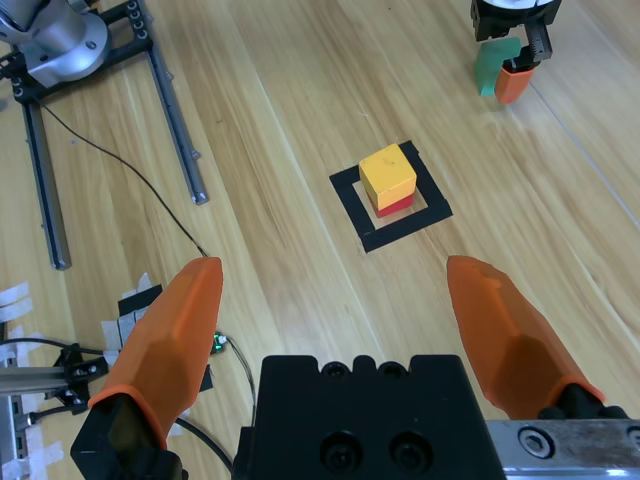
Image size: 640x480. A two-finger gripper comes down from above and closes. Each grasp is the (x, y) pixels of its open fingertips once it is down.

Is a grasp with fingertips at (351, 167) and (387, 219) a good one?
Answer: Yes

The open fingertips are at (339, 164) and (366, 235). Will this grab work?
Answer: No

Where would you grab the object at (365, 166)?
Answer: [[370, 153], [404, 214]]

